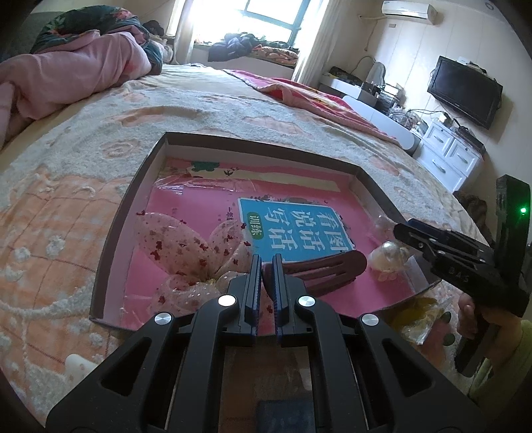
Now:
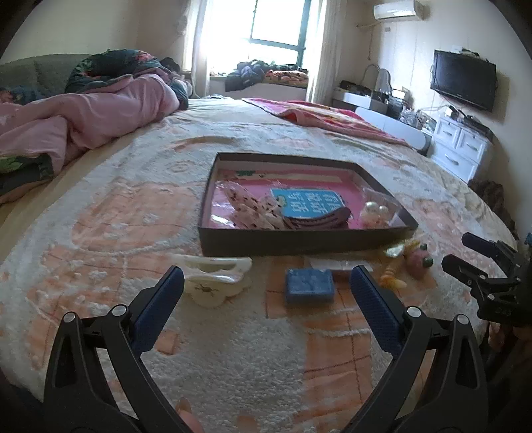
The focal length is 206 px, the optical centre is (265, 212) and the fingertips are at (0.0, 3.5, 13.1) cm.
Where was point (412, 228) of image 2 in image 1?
[433, 285]
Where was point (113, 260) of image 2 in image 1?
[13, 323]
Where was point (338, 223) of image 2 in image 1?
[347, 280]
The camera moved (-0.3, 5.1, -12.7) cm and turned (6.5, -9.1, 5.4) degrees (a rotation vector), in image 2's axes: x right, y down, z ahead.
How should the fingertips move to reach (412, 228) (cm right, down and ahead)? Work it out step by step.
Match in image 1: (433, 285)
Lens distortion: too large to triangulate
Depth by eye ≈ 23.7 cm
Right of the camera ≈ 20.9 cm
Down from the camera ≈ 2.3 cm
From the fingertips = (right, down, depth) - fingertips = (20.9, 2.3, 23.7) - (0.0, 3.5, 13.1) = (20.9, -1.2, 10.6) cm
Between the fingers? no
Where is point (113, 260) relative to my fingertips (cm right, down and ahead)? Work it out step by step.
Match in image 1: (13, 323)
Lens distortion: too large to triangulate
Depth by eye ≈ 18.1 cm
Right of the camera ≈ -17.1 cm
Down from the camera ≈ 5.5 cm
From the fingertips = (right, down, depth) - fingertips = (-17.1, 5.5, 18.1) - (0.0, 3.5, 13.1) = (-17.1, 2.0, 5.0) cm
Between the fingers? no
